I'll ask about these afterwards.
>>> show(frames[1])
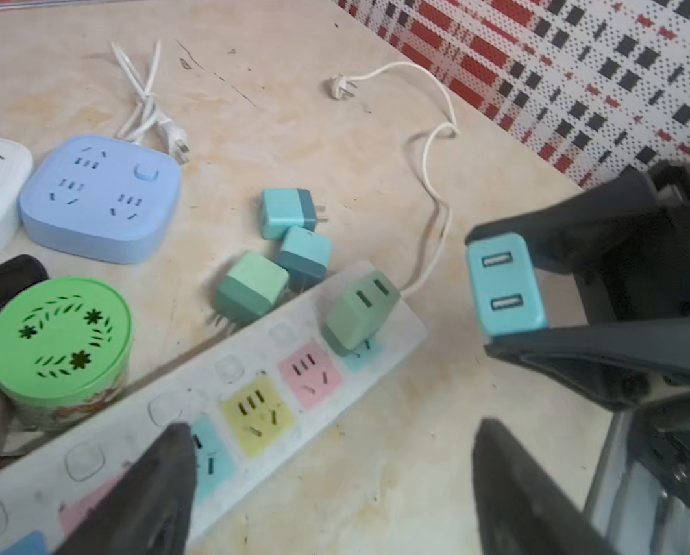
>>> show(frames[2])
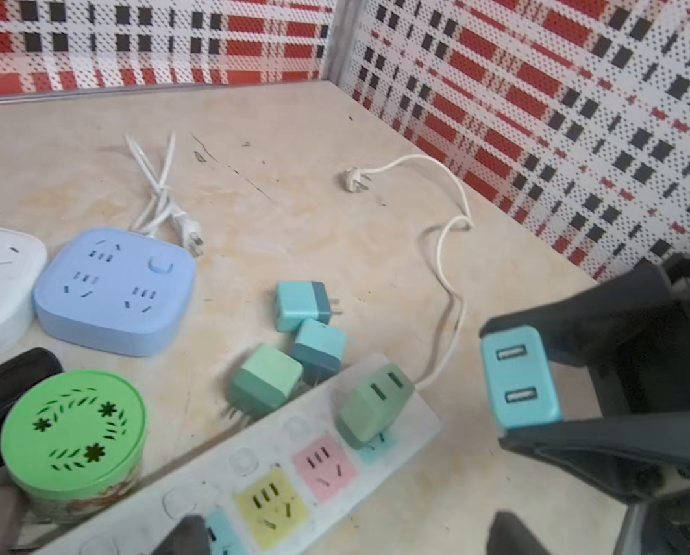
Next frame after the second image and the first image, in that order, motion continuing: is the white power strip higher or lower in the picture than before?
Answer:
Higher
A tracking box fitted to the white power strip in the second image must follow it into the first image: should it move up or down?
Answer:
Up
